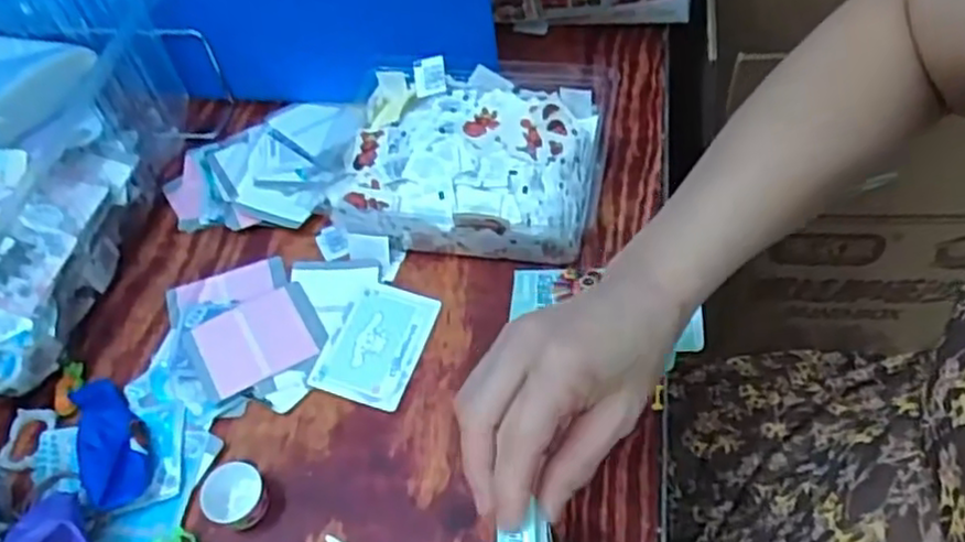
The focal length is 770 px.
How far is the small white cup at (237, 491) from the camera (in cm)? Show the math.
Opposite edges: (235, 460), (235, 530)
Physical size ≈ 4.2 cm
Apparent size = 530 − 460 = 70 px
Distance = focal length × physical size ÷ apparent size = 770 × 4.2 ÷ 70 = 46.2 cm
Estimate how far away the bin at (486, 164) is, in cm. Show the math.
Opposite edges: (329, 191), (599, 191)
Physical size ≈ 21.0 cm
Apparent size = 599 − 329 = 270 px
Distance = focal length × physical size ÷ apparent size = 770 × 21.0 ÷ 270 = 59.9 cm
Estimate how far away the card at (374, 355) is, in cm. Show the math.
Opposite edges: (400, 288), (349, 400)
Physical size ≈ 8.5 cm
Apparent size = √((400 − 349)² + (400 − 288)²) = 123 px
Distance = focal length × physical size ÷ apparent size = 770 × 8.5 ÷ 123 = 53.2 cm
